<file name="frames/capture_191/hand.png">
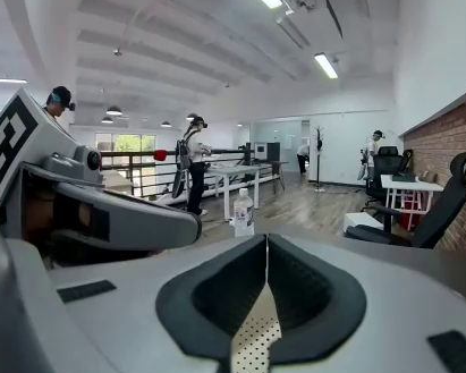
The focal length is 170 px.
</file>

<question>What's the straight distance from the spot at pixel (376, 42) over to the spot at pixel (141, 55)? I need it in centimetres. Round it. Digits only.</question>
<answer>546</answer>
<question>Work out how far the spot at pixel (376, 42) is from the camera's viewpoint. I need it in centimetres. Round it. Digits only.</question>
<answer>171</answer>
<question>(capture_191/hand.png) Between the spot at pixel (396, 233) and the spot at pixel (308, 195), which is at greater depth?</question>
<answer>spot at pixel (308, 195)</answer>
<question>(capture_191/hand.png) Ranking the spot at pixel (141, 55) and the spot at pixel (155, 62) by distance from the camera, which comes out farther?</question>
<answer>spot at pixel (155, 62)</answer>
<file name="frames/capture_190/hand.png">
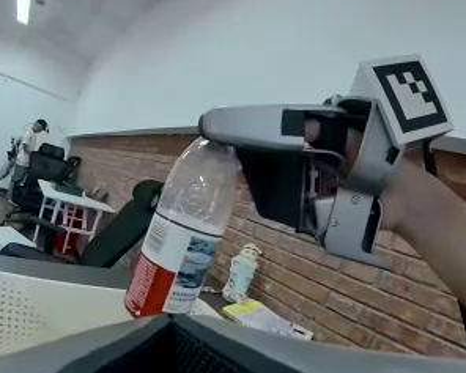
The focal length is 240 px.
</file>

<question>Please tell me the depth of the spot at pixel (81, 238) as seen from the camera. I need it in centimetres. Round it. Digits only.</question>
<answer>216</answer>
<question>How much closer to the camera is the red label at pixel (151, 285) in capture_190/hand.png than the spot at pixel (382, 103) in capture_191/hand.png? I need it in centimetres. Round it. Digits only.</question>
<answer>279</answer>
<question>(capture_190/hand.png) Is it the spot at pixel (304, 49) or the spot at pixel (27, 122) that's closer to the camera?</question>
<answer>spot at pixel (304, 49)</answer>
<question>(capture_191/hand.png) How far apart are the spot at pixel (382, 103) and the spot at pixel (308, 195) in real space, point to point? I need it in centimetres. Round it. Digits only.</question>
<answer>316</answer>
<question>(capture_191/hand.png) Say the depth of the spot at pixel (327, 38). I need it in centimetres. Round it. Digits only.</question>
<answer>168</answer>
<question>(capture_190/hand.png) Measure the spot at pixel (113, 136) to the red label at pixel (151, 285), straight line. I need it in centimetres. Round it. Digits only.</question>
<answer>255</answer>
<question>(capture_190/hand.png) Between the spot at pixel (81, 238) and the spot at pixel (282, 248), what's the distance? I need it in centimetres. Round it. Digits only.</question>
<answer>221</answer>
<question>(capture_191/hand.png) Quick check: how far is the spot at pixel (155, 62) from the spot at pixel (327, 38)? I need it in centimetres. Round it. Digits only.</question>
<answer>470</answer>
